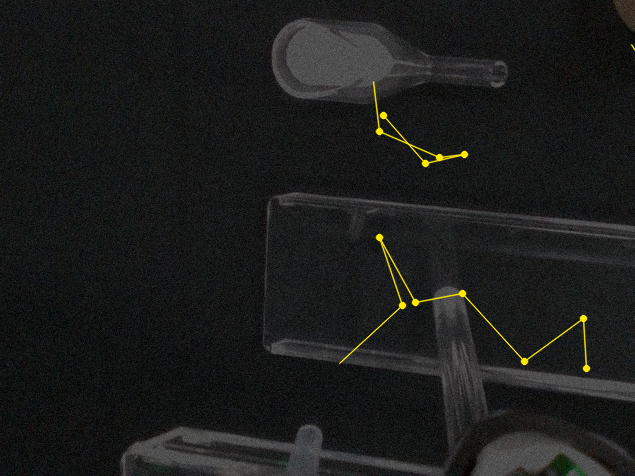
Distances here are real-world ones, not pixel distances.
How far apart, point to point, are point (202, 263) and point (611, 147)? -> 21.6 centimetres
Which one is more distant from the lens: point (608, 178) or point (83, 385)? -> Point (83, 385)
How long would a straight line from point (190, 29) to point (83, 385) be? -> 23.0 centimetres
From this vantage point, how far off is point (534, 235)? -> 30.5 centimetres
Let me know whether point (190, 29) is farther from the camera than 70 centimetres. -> No
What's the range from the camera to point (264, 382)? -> 36.3 centimetres
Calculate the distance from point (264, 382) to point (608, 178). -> 21.8 centimetres
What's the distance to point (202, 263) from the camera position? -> 34.0 centimetres
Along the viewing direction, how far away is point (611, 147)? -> 28.5 centimetres
